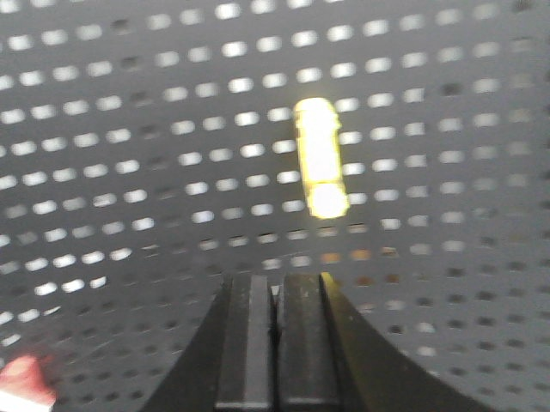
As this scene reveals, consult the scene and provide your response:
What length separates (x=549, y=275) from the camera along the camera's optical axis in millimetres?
223

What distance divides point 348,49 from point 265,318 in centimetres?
14.2

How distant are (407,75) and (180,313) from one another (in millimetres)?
173

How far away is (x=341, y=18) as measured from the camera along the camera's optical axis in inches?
7.43

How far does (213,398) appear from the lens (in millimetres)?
67

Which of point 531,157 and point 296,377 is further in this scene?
point 531,157

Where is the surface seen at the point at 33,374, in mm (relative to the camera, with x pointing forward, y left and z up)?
(253, 141, -107)

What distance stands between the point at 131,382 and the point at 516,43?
273mm

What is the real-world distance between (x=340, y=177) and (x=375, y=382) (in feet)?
0.490

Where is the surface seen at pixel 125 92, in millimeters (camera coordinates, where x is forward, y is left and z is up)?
(202, 70, 48)

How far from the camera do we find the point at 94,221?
224mm

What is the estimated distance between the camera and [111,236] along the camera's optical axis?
0.227m

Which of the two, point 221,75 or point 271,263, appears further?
point 271,263

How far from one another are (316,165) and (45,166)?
136 mm

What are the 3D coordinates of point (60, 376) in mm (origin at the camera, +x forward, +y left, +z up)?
(260, 129, -111)

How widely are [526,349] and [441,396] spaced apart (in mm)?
214

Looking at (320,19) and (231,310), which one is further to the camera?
(320,19)

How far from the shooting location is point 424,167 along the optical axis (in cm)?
20.7

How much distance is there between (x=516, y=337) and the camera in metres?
0.234

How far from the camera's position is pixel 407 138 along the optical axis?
8.01 inches

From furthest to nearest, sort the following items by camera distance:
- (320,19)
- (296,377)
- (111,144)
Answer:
(111,144) → (320,19) → (296,377)

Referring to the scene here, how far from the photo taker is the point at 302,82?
19.8 cm

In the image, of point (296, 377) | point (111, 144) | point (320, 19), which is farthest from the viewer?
point (111, 144)
